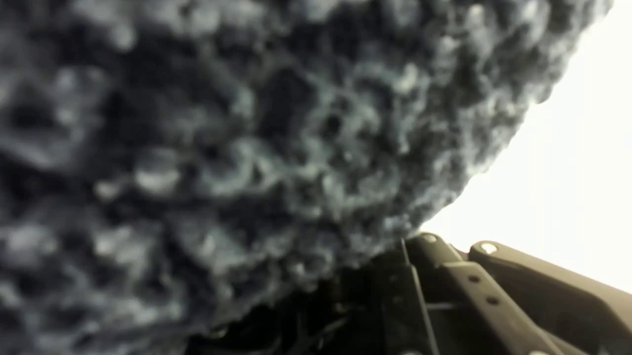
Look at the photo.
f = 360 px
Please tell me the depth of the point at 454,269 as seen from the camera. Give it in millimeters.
It's 101 mm away.
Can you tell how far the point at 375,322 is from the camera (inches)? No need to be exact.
3 in, roughly.
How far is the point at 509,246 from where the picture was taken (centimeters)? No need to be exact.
I'd say 12 cm.
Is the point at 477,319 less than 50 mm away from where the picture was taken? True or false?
False.
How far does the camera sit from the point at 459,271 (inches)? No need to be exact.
Around 4 in.
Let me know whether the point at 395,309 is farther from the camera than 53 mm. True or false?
True.
